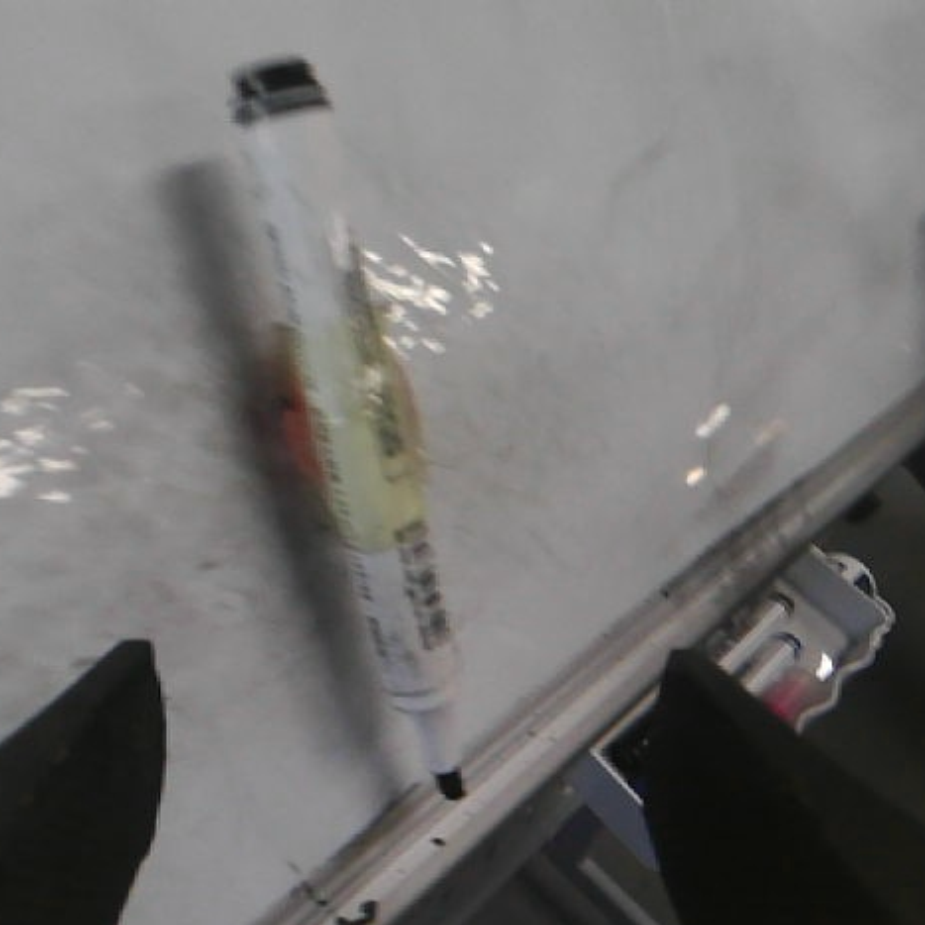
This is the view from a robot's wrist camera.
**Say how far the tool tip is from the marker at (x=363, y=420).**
5.9cm

